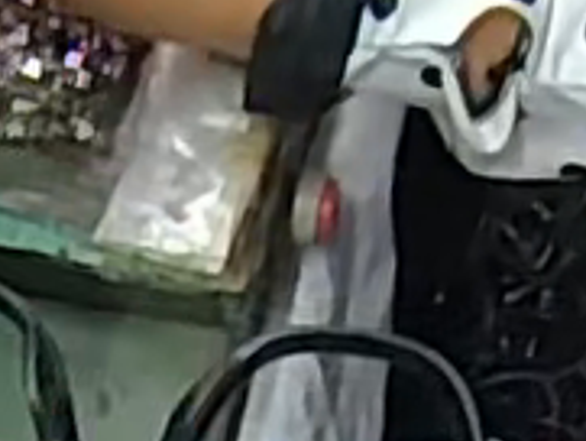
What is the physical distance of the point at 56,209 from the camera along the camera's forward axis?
460 millimetres

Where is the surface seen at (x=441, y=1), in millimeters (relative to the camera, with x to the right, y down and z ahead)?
(35, -51, 430)

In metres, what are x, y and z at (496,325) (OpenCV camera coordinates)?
(0.103, 0.053, 0.928)

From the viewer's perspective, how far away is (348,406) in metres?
0.559

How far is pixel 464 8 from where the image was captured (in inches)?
16.85

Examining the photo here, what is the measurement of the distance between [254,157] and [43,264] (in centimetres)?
5.8

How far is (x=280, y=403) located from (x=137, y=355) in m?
0.054

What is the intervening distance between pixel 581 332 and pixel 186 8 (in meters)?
0.527

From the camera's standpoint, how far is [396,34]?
0.431m

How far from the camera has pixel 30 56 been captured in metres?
0.490

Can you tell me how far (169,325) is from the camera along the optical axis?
47.2cm

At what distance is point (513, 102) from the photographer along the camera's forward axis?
44.4cm

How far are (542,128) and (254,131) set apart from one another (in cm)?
7.2

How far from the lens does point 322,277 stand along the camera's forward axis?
52.3 centimetres

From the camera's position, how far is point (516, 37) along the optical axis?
1.413 ft

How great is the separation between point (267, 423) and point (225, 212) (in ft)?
0.256

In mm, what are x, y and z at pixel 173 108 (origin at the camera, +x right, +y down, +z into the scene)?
(-30, -28, 470)
